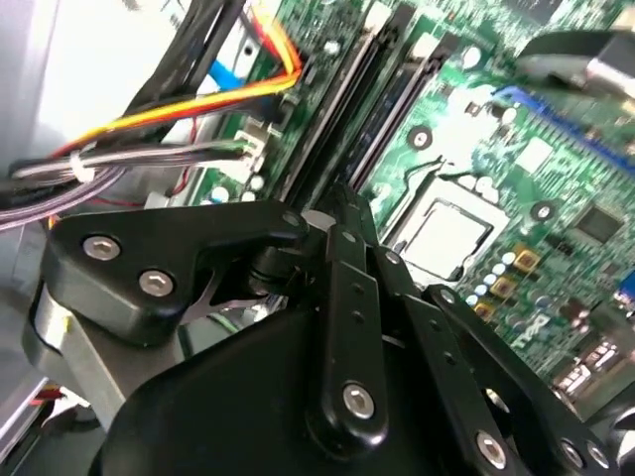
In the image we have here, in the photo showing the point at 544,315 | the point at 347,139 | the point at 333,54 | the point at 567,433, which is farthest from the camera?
the point at 544,315

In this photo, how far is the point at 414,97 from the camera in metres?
0.167

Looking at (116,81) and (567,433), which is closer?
(567,433)

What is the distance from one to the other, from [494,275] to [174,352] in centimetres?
17.7

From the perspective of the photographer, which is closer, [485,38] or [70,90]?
[485,38]

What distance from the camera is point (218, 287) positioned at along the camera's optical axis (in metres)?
0.108

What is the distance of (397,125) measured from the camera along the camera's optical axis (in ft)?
0.566

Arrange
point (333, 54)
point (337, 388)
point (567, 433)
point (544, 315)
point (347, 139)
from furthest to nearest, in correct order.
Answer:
point (544, 315)
point (347, 139)
point (333, 54)
point (567, 433)
point (337, 388)

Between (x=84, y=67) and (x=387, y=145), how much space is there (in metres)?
0.146

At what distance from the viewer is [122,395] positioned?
0.064m

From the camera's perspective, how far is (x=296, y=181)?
7.20 inches

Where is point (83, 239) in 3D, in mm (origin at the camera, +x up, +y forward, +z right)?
(-1, 74, -44)

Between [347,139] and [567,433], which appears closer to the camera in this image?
[567,433]

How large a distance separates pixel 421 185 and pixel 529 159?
52 mm

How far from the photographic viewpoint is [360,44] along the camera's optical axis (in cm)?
14.9

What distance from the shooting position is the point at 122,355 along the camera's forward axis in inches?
2.75

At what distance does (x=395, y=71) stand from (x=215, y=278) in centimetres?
11.5

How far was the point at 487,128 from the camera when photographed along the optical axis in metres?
0.177

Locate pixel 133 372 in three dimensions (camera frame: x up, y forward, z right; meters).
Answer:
(-0.024, 0.068, -0.032)

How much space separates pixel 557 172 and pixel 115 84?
215mm

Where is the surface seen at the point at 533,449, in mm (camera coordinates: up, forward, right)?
(-47, 84, 47)

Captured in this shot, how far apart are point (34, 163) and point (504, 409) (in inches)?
6.17

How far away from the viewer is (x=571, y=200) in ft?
0.633
